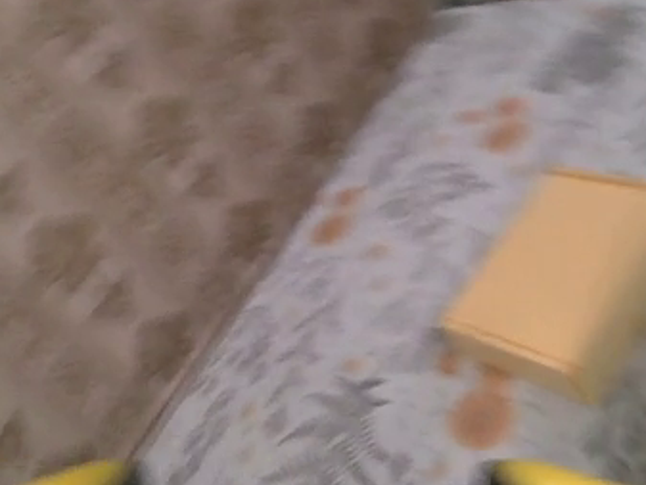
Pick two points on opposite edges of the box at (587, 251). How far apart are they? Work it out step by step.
True size ~ 15.7 cm
Edge pixels: (513, 374), (631, 179)
Size in pixels = sqrt((631 - 513)**2 + (374 - 179)**2) = 228 px
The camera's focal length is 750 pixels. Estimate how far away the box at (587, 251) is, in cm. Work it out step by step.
Depth = focal length * true size / size in pixels = 750 * 15.7 / 228 = 51.6 cm
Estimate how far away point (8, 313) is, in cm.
58.1
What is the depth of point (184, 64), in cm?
67.7
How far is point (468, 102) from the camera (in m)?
0.74
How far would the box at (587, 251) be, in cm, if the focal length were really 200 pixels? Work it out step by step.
Depth = focal length * true size / size in pixels = 200 * 15.7 / 228 = 13.8 cm
